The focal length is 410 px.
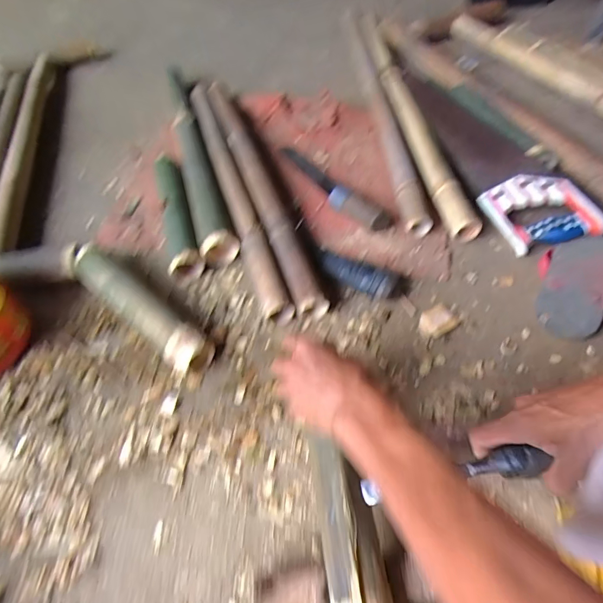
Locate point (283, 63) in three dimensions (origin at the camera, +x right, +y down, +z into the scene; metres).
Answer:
(-0.042, -0.550, 0.947)

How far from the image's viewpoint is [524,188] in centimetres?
60.7

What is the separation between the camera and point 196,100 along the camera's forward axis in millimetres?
878

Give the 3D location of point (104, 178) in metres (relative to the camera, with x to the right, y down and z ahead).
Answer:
(-0.403, -0.252, 0.837)

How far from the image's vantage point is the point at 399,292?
58.0cm

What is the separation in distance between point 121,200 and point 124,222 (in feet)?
0.257

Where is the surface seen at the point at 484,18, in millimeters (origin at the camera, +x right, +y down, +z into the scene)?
(424, -655, 948)

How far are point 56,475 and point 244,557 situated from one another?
0.235 meters

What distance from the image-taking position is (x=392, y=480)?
23.9 cm

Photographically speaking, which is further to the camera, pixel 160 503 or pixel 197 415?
pixel 197 415

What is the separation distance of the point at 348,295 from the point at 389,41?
2.199 feet

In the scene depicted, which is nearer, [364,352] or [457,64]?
[364,352]

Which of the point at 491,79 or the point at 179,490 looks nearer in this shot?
the point at 179,490

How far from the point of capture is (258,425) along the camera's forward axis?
48.6 centimetres

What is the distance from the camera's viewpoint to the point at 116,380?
53.2 centimetres

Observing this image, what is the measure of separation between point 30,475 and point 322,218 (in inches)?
20.29

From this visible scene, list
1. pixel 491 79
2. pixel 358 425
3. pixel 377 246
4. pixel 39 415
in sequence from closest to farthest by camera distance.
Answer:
pixel 358 425 < pixel 39 415 < pixel 377 246 < pixel 491 79

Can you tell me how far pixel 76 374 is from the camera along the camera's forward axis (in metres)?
0.539

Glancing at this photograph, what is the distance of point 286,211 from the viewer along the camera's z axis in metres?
0.625

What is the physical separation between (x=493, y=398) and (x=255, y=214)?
1.369 ft

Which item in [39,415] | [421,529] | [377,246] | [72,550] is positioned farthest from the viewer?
[377,246]

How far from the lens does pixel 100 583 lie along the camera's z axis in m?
0.400

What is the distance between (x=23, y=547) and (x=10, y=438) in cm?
12.8
